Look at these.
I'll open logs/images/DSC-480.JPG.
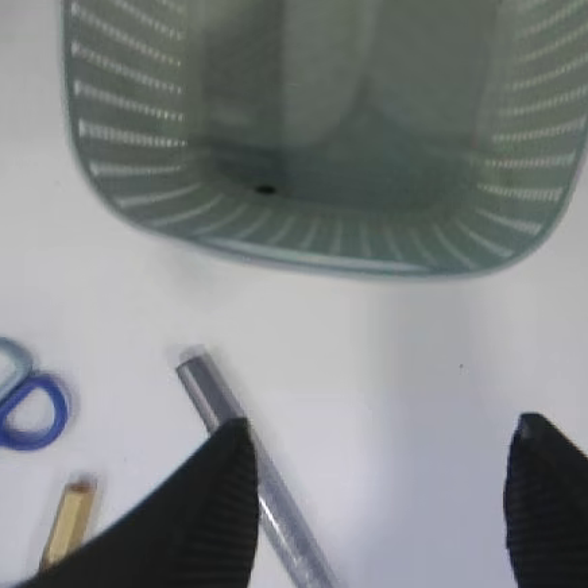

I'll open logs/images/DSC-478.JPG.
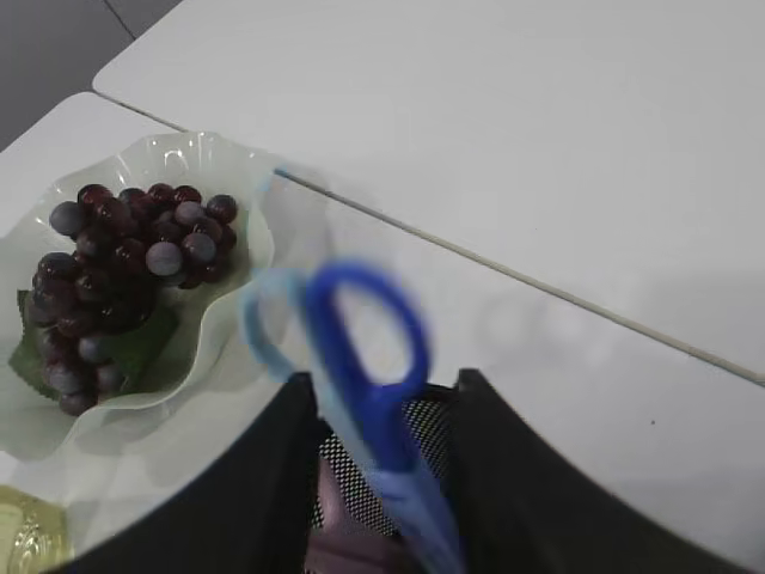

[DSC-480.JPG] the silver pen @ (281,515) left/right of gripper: left
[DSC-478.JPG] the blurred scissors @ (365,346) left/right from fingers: left 0.5cm
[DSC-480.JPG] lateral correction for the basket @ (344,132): left
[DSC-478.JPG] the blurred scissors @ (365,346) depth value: 31.4cm
